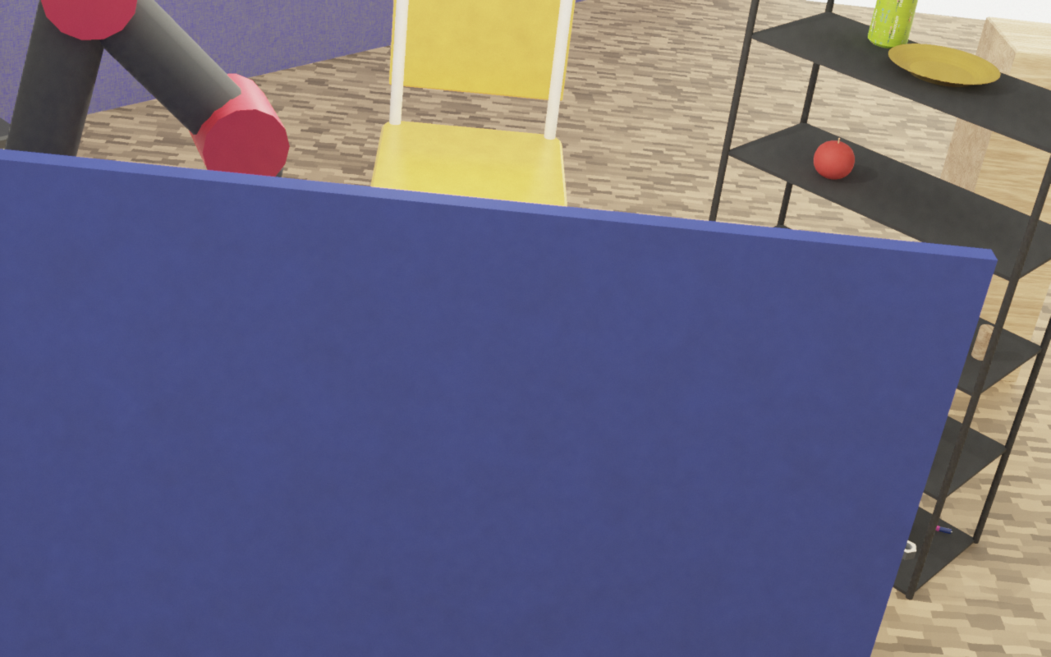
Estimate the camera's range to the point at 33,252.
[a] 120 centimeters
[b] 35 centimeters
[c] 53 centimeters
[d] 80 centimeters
a
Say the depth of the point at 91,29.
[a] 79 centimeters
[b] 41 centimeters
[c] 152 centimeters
c
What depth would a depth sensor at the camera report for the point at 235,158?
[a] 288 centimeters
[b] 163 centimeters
b
